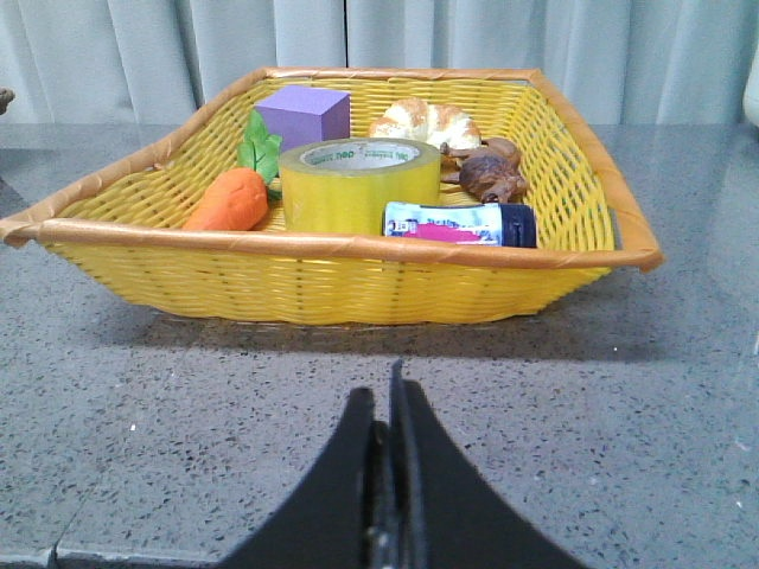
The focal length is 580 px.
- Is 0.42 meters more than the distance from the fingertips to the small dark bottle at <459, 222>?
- Yes.
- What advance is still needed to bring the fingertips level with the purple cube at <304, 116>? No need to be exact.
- 38 centimeters.
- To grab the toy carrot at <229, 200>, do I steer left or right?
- left
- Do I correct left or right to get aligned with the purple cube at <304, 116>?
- Going by the photo, left.
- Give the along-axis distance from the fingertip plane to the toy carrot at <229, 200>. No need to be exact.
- 27 centimeters or so.
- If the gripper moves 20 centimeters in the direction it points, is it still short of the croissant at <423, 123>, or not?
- Yes.
